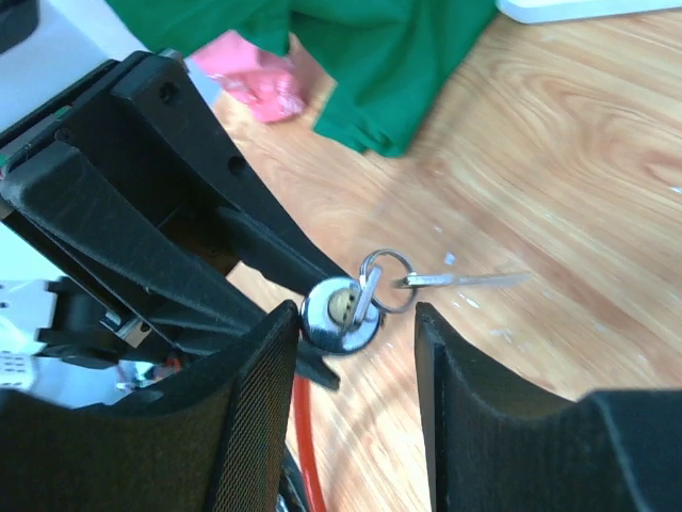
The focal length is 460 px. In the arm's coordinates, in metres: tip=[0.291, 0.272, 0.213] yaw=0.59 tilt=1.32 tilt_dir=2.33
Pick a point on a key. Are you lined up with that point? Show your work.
Key: pixel (512, 280)
Going straight down, the gripper lands at: (359, 313)
Offset right in the picture ≈ -0.007 m, ignoring height (the point only appears right of the landing spot because of the viewpoint)
Offset up in the picture ≈ 0.070 m
Picture right, in the arm's axes = (cos(yaw), sin(yaw)) = (cos(0.59), sin(0.59)) = (0.831, 0.556)
Picture up, in the arm's axes = (-sin(yaw), cos(yaw)) = (-0.556, 0.831)
Move = offset right × picture right + offset up × picture up = -0.007 × (0.831, 0.556) + 0.070 × (-0.556, 0.831) = (-0.045, 0.054) m
New position = tip + move = (0.291, 0.272) + (-0.045, 0.054) = (0.246, 0.326) m
Distance to move = √((-0.045)² + 0.054²) = 0.070 m
Lined up (within 0.02 m)? 0.070 ≥ 0.02, so no
